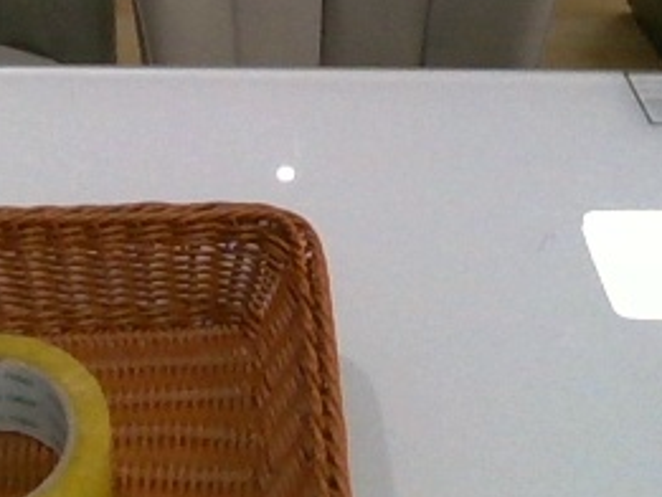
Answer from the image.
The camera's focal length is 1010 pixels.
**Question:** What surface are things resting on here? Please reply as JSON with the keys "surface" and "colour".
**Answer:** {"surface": "smooth, shiny tabletop", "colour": "white"}

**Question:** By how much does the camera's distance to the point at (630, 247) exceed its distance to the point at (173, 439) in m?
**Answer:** About 0.172 m further away.

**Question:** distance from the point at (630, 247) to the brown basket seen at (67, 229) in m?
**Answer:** Roughly 0.361 m in a straight line.

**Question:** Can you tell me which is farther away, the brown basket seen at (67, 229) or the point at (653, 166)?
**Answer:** I think the point at (653, 166).

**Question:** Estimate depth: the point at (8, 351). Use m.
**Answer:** I'd estimate 0.470 m.

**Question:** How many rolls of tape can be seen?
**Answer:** One roll

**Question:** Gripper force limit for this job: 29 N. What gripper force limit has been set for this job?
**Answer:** The gripper force limit is set to 29 N.

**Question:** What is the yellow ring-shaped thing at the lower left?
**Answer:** It is a roll of yellow packing tape.

